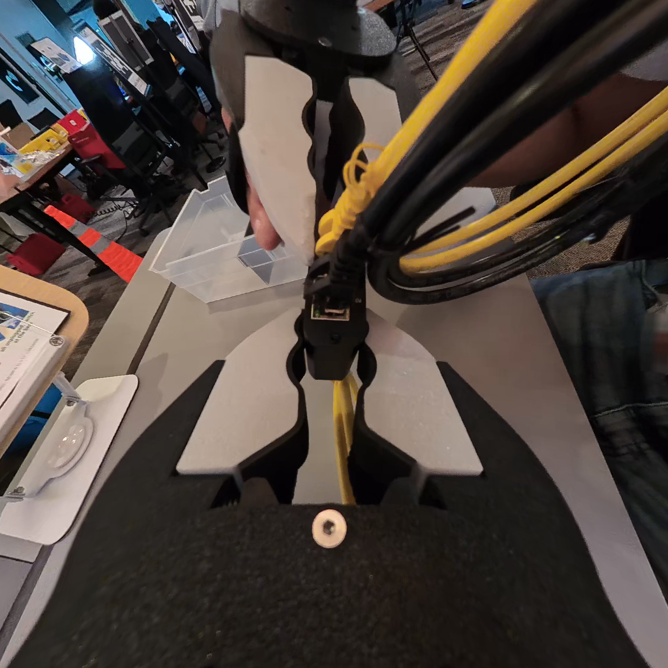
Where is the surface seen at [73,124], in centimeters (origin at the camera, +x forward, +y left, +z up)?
(238.7, 221.5, 178.8)

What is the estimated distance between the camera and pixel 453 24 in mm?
2545

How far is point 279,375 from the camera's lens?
0.09 meters

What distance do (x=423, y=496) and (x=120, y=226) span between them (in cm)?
404.8

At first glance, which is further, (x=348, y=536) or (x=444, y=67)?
(x=444, y=67)

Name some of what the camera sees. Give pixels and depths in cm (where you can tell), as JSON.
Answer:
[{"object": "clear plastic bin", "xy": [224, 260]}, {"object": "small black switch", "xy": [334, 343], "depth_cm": 9.4}]

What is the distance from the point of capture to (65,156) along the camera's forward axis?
2.14m

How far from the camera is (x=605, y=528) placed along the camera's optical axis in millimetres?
184

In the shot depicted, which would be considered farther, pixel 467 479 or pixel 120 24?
pixel 120 24

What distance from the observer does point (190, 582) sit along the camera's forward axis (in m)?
0.04

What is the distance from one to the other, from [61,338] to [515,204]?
0.47 m

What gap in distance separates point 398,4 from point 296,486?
3.09 metres

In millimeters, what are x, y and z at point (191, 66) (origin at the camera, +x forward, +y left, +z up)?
(1570, 796, 1499)

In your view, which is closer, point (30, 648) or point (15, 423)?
point (30, 648)

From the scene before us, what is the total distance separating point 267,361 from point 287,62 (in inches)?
5.09

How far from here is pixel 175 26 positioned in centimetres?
245.2

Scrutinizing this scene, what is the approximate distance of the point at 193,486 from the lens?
0.194ft

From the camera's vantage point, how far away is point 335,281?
80 millimetres
